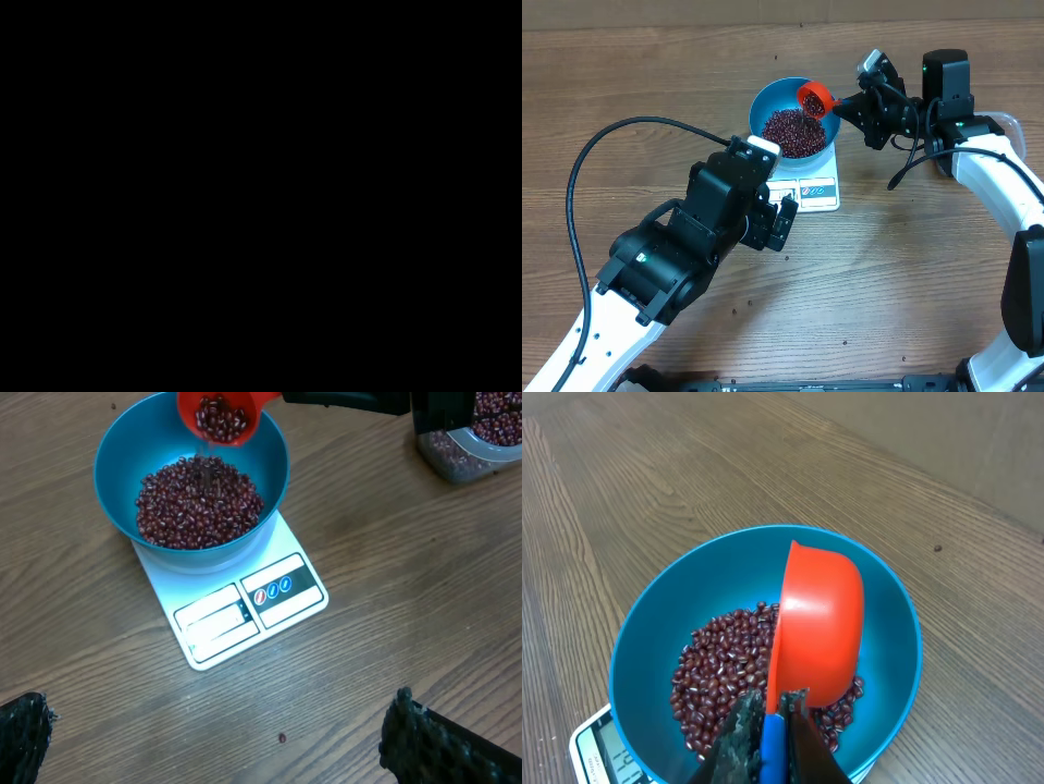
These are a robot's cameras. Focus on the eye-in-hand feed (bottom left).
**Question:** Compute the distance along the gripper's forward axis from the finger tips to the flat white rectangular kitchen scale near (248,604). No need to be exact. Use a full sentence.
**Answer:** The gripper's remaining advance to be level with the flat white rectangular kitchen scale near (248,604) is 23 centimetres.

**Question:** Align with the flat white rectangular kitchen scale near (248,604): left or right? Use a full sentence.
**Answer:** To line up with the flat white rectangular kitchen scale near (248,604), the gripper must shift right.

